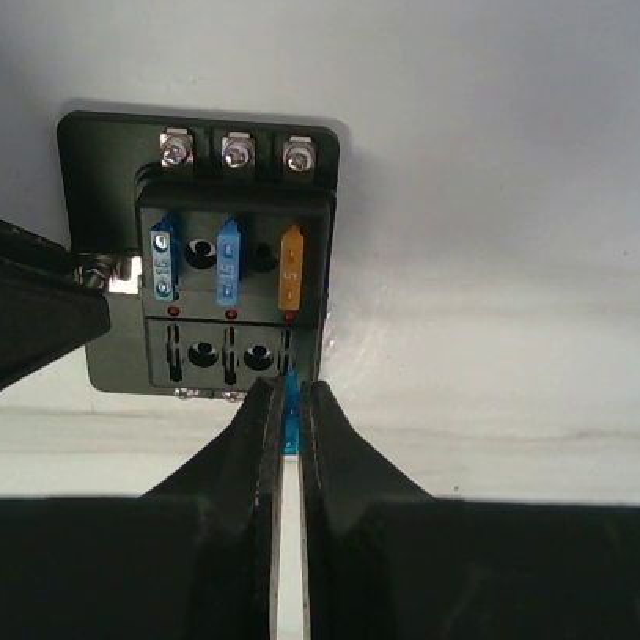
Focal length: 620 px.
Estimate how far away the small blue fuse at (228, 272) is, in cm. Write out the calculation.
Physical size ~ 2.0 cm
Opposite edges: (228, 222), (228, 305)
Size in the image = 305 - 222 = 83 px
Distance = focal length * physical size / size in the image = 620 * 2.0 / 83 = 14.9 cm
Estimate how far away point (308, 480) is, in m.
0.09
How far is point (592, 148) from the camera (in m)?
0.16
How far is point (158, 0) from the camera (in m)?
0.14
